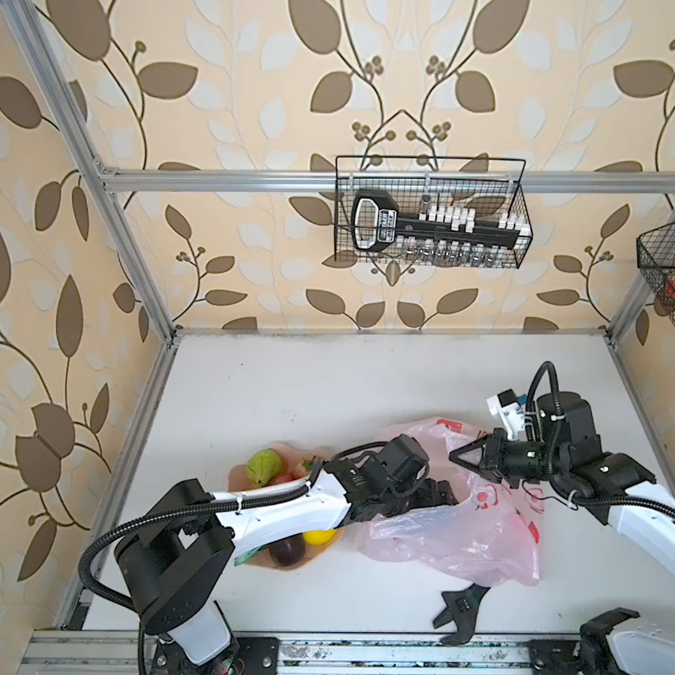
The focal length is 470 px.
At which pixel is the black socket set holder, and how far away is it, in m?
(378, 224), 0.856 m
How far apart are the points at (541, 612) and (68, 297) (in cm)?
101.6
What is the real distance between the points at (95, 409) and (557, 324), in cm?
112.1
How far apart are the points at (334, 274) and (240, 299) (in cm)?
25.8
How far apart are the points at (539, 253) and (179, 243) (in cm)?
82.1
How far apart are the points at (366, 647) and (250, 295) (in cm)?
82.3
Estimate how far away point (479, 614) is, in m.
0.81
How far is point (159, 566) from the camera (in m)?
0.46
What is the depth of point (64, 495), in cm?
85.4
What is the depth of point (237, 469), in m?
0.90
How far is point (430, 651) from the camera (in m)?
0.78
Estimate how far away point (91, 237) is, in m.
0.94
